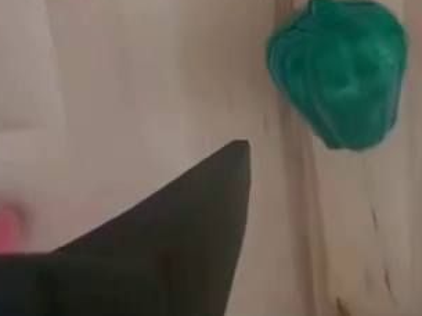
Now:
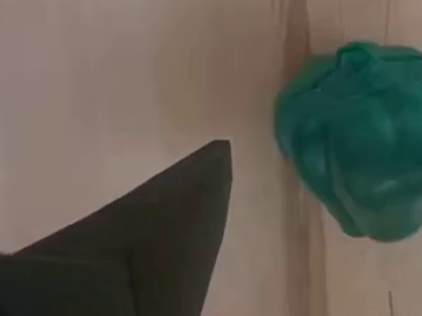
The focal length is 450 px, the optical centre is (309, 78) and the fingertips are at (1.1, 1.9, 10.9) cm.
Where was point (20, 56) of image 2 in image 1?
[76, 27]
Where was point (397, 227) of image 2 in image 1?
[362, 131]
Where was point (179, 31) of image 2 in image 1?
[194, 2]
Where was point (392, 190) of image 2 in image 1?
[352, 98]
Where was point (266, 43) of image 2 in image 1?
[260, 7]
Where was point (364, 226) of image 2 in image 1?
[338, 134]
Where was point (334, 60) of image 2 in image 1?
[306, 7]
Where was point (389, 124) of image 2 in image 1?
[346, 47]
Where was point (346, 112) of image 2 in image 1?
[316, 43]
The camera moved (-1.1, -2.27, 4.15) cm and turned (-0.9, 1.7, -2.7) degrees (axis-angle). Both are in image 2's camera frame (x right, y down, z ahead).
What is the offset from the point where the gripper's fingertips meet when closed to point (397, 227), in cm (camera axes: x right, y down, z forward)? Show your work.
Same point in image 1: (362, 131)
Lens distortion: small
With the camera's turn undone = (362, 131) rotated by (0.9, -1.7, 2.7) degrees = (346, 126)
Shift in y = 126 - 227 = -101 px
Pixels from centre = 126 - 78 = 48 px
Depth = (focal length * move down - pixels from centre * move ahead) / shift = (450 * (-2.27) - 48 * 4.15) / (-101) = (-1021.5 - 199.2) / (-101) = -1220.7 / (-101) = 12.1 cm
Right of the camera = (x - centre x) * depth / focal length = (397 - 309) * 12.1 / 450 = 2.4 cm
Down from the camera = (y - centre y) * depth / focal length = (227 - 78) * 12.1 / 450 = 4.0 cm
From the fingertips = (right, down, depth) - fingertips = (2.4, 4.0, 12.1) - (1.1, 1.9, 10.9) = (1.3, 2.1, 1.2) cm
Between the fingers? no
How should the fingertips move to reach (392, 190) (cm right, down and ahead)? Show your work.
Same point in image 1: (352, 98)
Lens distortion: small
With the camera's turn undone = (352, 98) rotated by (0.9, -1.7, 2.7) degrees = (338, 93)
Shift in y = 93 - 190 = -97 px
Pixels from centre = 93 - 78 = 15 px
Depth = (focal length * move down - pixels from centre * move ahead) / shift = (450 * (-2.27) - 15 * 4.15) / (-97) = (-1021.5 - 62.25) / (-97) = -1083.75 / (-97) = 11.2 cm
Right of the camera = (x - centre x) * depth / focal length = (392 - 309) * 11.2 / 450 = 2.1 cm
Down from the camera = (y - centre y) * depth / focal length = (190 - 78) * 11.2 / 450 = 2.8 cm
From the fingertips = (right, down, depth) - fingertips = (2.1, 2.8, 11.2) - (1.1, 1.9, 10.9) = (1.0, 0.9, 0.3) cm
Between the fingers? yes
